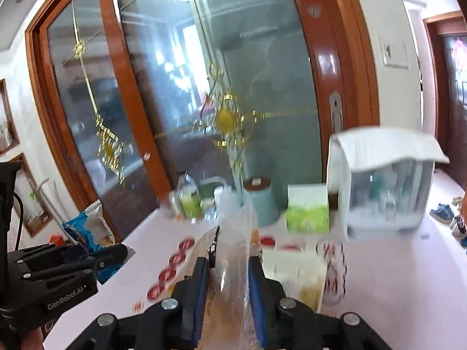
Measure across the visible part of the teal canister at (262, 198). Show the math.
Real size ≈ 16.1 cm
Edges: (254, 176), (272, 223)
Size in the image = √((272 - 254)² + (223 - 176)²) = 50 px
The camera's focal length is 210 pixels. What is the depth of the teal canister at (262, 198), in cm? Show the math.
Depth = focal length · real size / size in the image = 210 · 16.1 / 50 = 67.6 cm
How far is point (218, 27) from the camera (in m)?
0.484
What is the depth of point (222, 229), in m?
0.126
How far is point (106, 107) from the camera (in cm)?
81.2
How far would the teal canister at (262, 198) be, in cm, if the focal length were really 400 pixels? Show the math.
Depth = focal length · real size / size in the image = 400 · 16.1 / 50 = 128.8 cm
